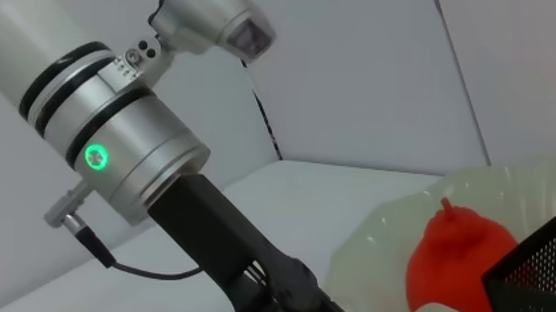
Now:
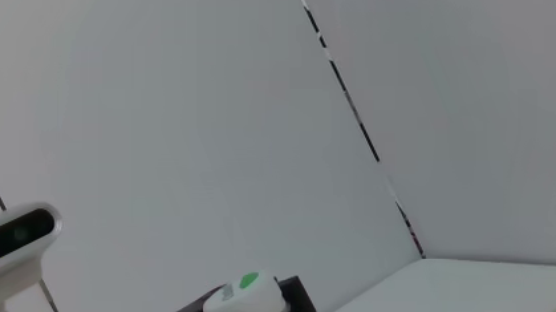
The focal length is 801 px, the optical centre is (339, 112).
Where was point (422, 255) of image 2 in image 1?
[280, 157]
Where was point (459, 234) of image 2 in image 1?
[314, 139]
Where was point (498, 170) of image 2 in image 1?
[352, 84]
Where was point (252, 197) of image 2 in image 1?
hidden
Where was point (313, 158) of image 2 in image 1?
[184, 59]
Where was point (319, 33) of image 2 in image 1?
out of view
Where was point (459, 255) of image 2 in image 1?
[313, 158]
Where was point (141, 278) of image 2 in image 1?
[5, 160]
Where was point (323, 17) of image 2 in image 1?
out of view
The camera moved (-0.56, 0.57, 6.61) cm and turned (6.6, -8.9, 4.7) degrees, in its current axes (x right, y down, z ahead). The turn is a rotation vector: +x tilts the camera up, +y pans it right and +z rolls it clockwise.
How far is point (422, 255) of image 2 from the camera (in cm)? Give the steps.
Same point in image 1: (280, 157)
Lens distortion: small
Corrected for the turn = (280, 157) rotated by (-6.6, 8.9, -4.7) degrees = (413, 250)
Parallax in x = 413 - 422 = -9 px, too small to triangulate
Depth: about 101.5 cm
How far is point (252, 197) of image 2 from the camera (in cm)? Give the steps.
Same point in image 1: hidden, so can't triangulate
Depth: about 94.5 cm
